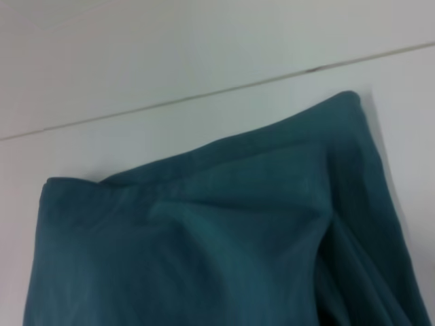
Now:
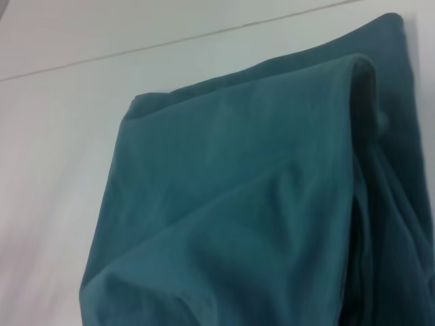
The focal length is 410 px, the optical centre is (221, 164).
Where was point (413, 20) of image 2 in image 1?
[369, 94]
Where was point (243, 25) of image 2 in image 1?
[183, 100]
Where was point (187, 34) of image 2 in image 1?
[119, 110]
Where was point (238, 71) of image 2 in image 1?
[183, 153]
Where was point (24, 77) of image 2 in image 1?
out of view
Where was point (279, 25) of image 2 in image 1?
[223, 101]
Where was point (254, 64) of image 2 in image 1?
[201, 145]
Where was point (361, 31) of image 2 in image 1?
[315, 110]
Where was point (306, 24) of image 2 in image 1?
[253, 100]
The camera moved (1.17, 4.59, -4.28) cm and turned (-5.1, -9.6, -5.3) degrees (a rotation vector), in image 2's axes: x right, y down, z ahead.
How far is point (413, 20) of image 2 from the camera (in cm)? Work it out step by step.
Match in image 1: (369, 94)
Lens distortion: small
Corrected for the turn = (369, 94) rotated by (5.1, 9.6, 5.3) degrees = (465, 67)
Parallax in x = 465 - 413 = 52 px
Pixels from centre = 465 - 221 = 244 px
Depth = (focal length * move right - pixels from centre * move ahead) / parallax = (410 * 1.17 - 244 * (-4.28)) / 52 = (479.7 - (-1044.32)) / 52 = 1524.02 / 52 = 29.3 cm
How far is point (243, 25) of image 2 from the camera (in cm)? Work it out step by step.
Match in image 1: (183, 100)
Lens distortion: small
Corrected for the turn = (183, 100) rotated by (5.1, 9.6, 5.3) degrees = (260, 62)
Parallax in y = 62 - 25 = 37 px
Pixels from centre = 62 - 164 = -102 px
Depth = (focal length * move down - pixels from centre * move ahead) / parallax = (410 * 4.59 - (-102) * (-4.28)) / 37 = (1881.9 - 436.56) / 37 = 1445.34 / 37 = 39.1 cm
